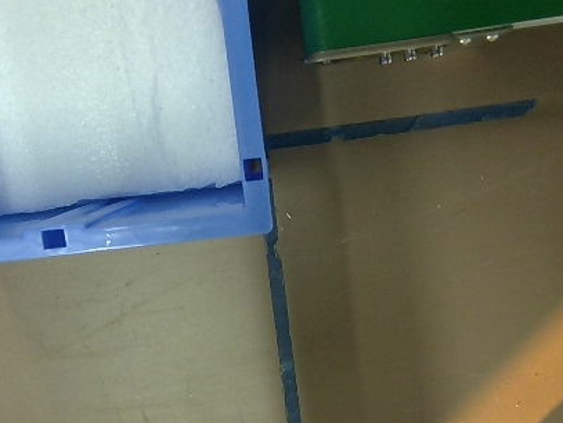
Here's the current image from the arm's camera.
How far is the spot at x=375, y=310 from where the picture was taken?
43.6 centimeters
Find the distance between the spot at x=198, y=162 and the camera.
39.0 centimeters
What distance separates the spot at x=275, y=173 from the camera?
42.4 centimeters
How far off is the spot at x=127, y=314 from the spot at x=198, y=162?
12.0 centimeters
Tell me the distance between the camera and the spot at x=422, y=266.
43.4 centimeters
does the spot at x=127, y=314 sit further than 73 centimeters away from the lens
no
